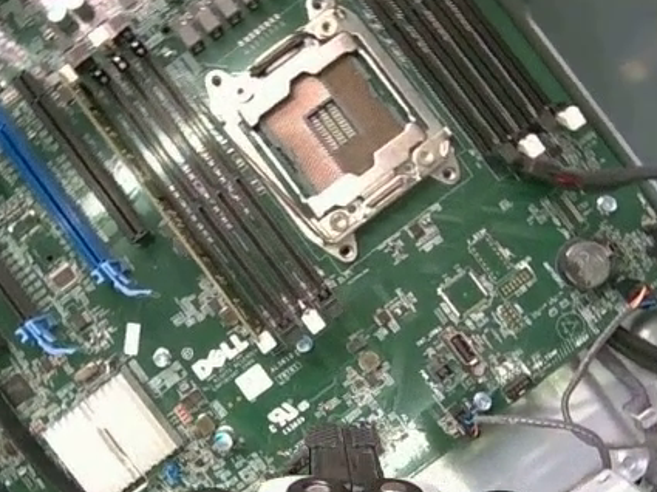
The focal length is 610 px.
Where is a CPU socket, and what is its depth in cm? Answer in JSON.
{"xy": [325, 116], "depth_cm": 26.5}
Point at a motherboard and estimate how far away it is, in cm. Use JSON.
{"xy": [206, 205], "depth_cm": 26.4}
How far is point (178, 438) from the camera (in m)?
0.26
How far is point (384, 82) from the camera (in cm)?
26.4
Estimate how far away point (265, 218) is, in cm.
26.2
